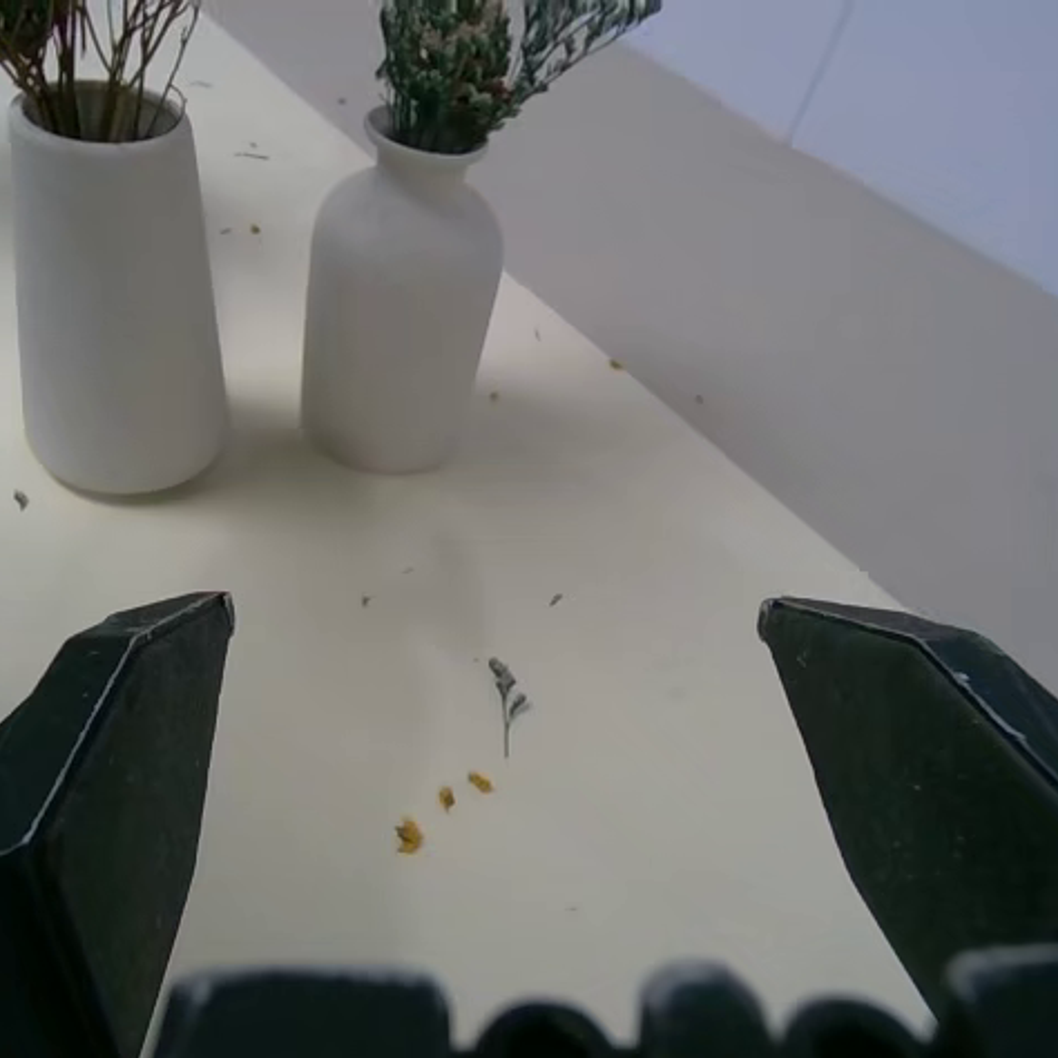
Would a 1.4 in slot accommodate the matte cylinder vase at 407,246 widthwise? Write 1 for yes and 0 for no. 0
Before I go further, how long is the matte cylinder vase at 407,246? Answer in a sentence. It's about 5.1 in long.
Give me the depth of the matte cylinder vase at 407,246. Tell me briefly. Approximately 12.4 in.
